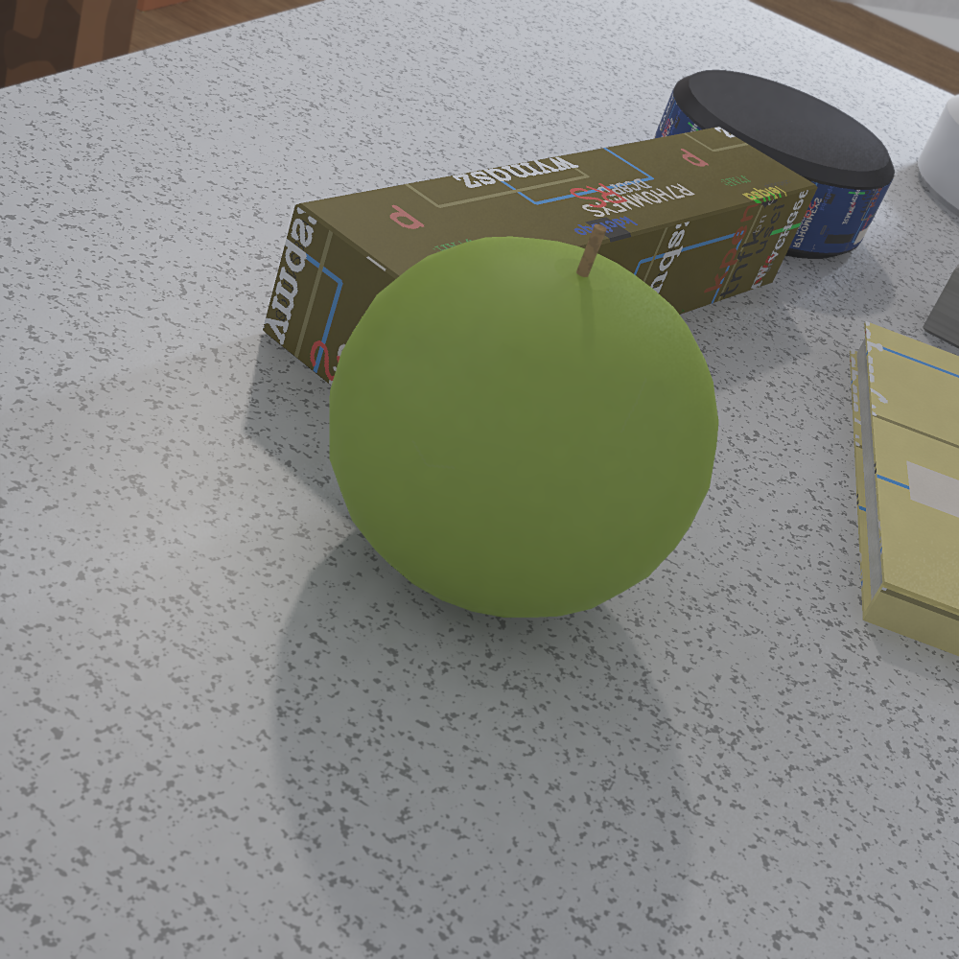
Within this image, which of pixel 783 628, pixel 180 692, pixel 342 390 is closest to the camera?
pixel 180 692

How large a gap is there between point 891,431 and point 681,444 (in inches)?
6.04

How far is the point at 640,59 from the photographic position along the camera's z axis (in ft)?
2.147

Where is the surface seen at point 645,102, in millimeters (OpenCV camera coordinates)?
(68, -155, 611)

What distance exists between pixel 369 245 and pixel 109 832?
6.31 inches

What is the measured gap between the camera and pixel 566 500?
0.890 ft

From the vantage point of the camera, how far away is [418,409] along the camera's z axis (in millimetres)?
273

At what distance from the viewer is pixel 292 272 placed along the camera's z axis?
14.32 inches

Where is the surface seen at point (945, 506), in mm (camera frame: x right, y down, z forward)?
(121, 7, 388)

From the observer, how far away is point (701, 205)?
435mm

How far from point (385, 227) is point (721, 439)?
0.111 meters

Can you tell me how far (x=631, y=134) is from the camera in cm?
57.5

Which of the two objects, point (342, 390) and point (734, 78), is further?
point (734, 78)

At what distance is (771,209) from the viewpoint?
463mm

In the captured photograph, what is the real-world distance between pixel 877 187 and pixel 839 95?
206mm

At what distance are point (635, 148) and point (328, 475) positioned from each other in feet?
0.577

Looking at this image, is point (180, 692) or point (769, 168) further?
point (769, 168)

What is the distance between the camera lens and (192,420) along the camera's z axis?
338mm

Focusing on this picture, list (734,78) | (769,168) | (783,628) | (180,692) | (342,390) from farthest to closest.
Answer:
1. (734,78)
2. (769,168)
3. (783,628)
4. (342,390)
5. (180,692)

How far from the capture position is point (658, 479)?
0.912 ft

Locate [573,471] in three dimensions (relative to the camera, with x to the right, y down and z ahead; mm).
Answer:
(17, -1, 270)

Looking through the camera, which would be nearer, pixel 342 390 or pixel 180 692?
pixel 180 692

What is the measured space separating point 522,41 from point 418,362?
38.7cm
